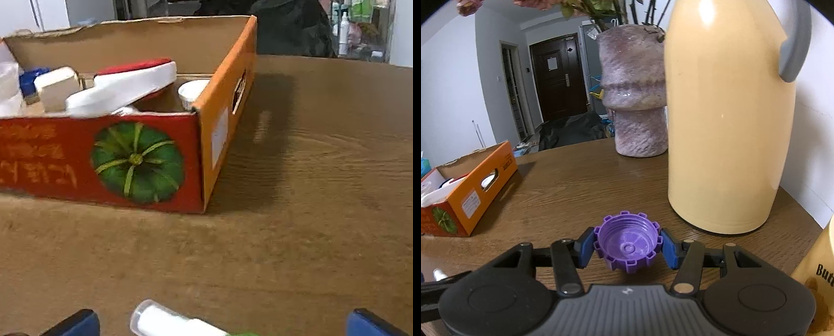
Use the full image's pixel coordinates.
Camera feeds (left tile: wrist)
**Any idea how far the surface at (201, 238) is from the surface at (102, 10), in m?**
3.218 meters.

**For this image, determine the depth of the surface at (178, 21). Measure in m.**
0.393 meters.

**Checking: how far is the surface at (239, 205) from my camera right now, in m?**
0.244 meters.

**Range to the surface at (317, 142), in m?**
0.301 meters.

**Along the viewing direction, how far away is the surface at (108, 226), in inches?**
9.4 inches.

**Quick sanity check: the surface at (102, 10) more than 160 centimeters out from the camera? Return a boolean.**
True

